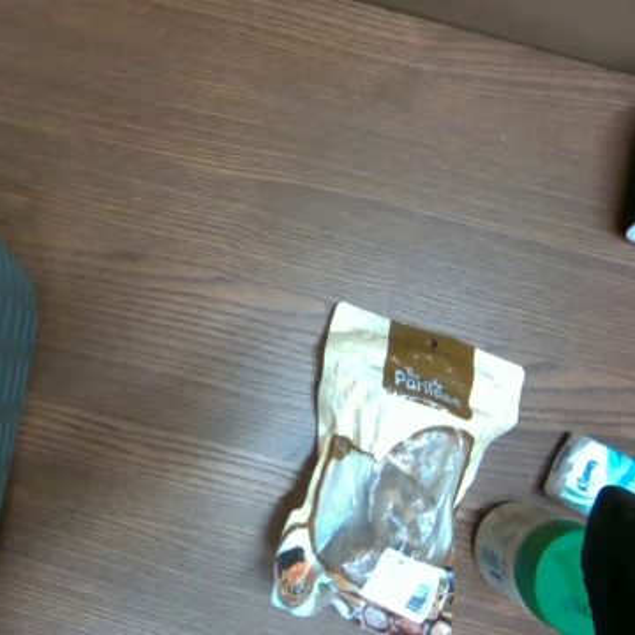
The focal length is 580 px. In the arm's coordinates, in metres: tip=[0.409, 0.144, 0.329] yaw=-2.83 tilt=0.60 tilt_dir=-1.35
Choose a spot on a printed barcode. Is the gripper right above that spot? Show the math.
Printed barcode: pixel (418, 600)
Going straight down, the gripper lands at: (212, 429)
Offset right in the image: about 0.141 m
Offset up in the image: about -0.113 m
Image right, in the arm's axes = (cos(yaw), sin(yaw)) = (cos(-2.83), sin(-2.83)) = (-0.952, -0.307)
Image up, in the arm's axes = (-sin(yaw), cos(yaw)) = (0.307, -0.952)
Move = offset right * image right + offset up * image up = 0.141 * (-0.952, -0.307) + (-0.113) * (0.307, -0.952) = (-0.169, 0.064) m
Goal = tip + move = (0.409, 0.144) + (-0.169, 0.064) = (0.240, 0.208) m
Distance to move = sqrt((-0.169)^2 + 0.064^2) = 0.181 m
Lined up (within 0.02 m)? 0.181 >= 0.02, so no
